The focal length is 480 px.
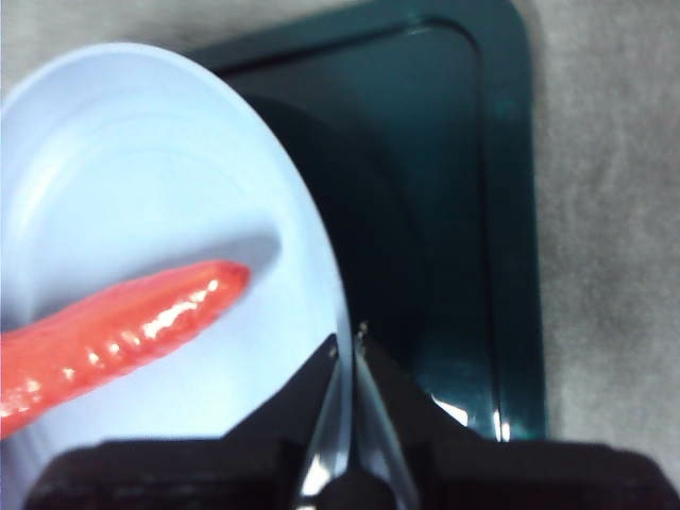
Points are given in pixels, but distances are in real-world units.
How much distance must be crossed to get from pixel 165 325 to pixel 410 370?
0.077m

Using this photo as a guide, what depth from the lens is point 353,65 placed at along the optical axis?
153mm

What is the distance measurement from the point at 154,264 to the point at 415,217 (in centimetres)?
9.9

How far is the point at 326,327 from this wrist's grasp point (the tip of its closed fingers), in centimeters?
2.6

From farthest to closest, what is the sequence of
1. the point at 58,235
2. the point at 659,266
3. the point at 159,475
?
the point at 58,235, the point at 659,266, the point at 159,475

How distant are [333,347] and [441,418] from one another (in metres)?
0.038

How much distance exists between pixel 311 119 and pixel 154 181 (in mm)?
64

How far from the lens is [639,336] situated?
128 millimetres

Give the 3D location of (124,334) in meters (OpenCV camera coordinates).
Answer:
(-0.070, 0.025, 0.152)

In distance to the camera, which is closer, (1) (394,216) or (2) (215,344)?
(1) (394,216)

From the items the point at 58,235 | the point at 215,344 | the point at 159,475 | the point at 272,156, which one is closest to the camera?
the point at 159,475

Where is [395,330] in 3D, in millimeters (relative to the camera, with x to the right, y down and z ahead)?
(15, 24, 151)

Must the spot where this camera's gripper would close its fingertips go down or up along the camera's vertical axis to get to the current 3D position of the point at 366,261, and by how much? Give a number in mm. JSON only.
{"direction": "up", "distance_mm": 27}

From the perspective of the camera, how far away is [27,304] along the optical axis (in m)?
0.199

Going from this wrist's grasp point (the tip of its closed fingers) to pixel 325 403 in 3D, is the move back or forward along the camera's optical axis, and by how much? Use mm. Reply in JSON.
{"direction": "back", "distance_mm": 30}

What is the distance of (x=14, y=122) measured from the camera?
17.3cm

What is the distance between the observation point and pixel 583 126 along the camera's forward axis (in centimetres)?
13.1

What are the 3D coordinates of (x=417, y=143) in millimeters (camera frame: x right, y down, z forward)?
(21, -33, 145)

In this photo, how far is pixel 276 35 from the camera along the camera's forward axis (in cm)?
16.0

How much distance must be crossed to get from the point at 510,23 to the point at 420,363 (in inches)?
3.94

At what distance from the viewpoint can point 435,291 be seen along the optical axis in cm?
14.5

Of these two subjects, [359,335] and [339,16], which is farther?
[339,16]

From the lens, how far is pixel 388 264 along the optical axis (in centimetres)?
15.1

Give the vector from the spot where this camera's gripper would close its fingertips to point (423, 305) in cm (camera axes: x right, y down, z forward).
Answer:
(2.2, -1.4, 2.4)

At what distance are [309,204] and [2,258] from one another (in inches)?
5.68

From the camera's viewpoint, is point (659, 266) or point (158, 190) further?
point (158, 190)

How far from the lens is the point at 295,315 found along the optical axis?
0.510ft
